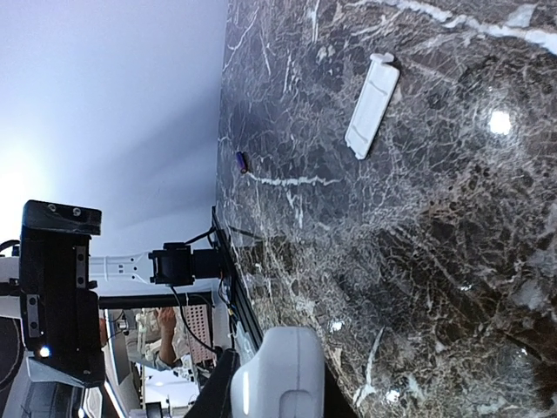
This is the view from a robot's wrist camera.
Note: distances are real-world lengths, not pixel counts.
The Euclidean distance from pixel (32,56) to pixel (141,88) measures 31.2 cm.
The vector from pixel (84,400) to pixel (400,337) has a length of 565.3 cm.
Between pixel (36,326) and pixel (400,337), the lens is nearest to pixel (400,337).
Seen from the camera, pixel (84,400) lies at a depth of 362.2 cm.
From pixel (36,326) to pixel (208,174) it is 59.5 cm.
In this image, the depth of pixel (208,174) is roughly 74.0 cm.
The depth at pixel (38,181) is 60.7 cm.
